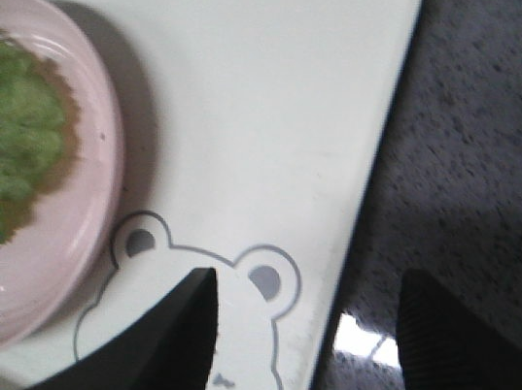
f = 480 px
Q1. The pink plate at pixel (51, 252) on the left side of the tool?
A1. yes

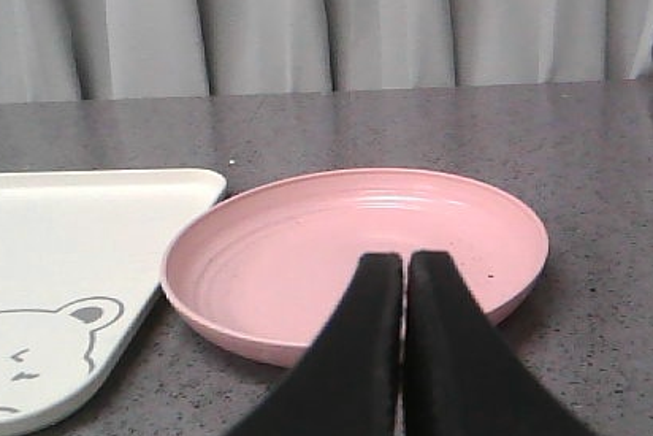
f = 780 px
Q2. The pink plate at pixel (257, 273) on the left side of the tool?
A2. yes

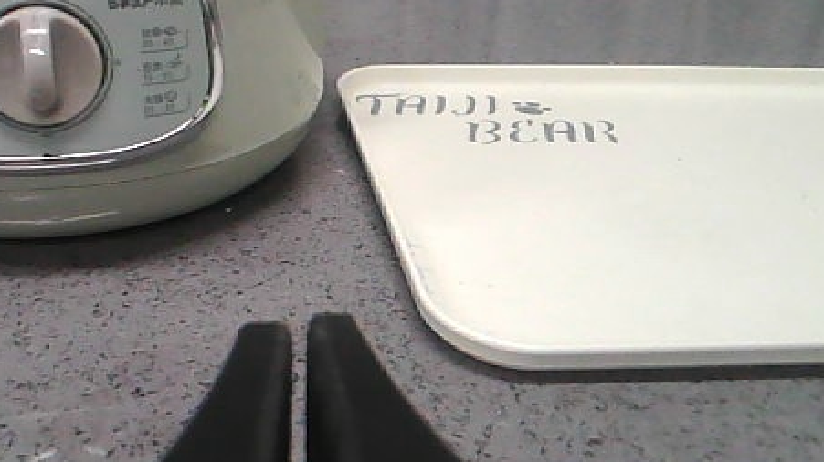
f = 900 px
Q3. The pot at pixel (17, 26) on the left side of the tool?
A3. yes

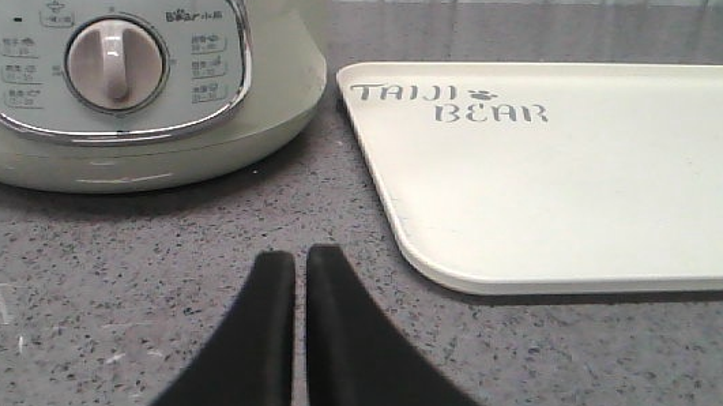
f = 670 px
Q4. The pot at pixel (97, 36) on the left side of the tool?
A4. yes

